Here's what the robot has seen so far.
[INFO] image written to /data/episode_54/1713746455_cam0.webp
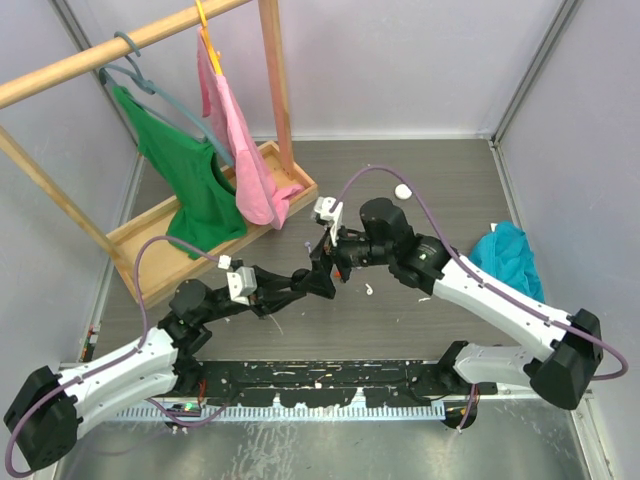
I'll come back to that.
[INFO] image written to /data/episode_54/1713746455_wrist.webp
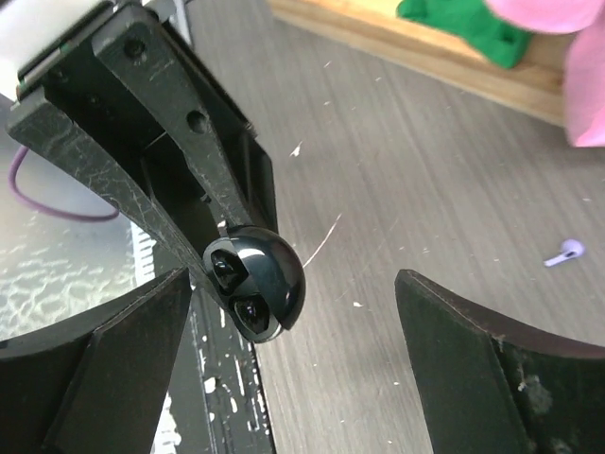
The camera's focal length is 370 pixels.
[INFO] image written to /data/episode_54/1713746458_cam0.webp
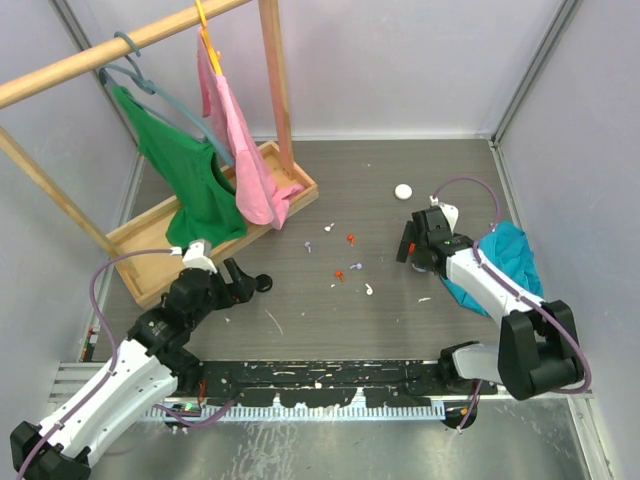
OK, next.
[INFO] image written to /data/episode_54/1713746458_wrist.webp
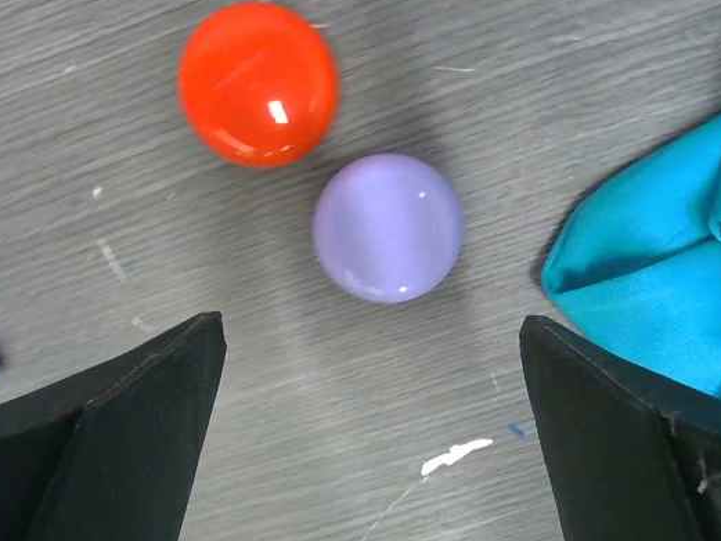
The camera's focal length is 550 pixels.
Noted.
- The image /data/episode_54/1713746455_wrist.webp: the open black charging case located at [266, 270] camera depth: 13.7 cm.
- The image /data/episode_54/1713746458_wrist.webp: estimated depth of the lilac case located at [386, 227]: 17.1 cm.
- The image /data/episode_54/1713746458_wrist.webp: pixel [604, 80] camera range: 17.5 cm.
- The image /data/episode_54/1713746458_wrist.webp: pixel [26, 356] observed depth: 21.2 cm.
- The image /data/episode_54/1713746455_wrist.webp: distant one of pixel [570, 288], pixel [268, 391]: Pixel [268, 391].
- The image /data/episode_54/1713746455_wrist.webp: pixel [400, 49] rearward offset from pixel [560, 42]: 8.1 cm.
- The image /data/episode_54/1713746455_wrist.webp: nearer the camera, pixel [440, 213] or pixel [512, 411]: Pixel [512, 411].
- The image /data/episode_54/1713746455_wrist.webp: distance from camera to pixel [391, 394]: 33.6 cm.
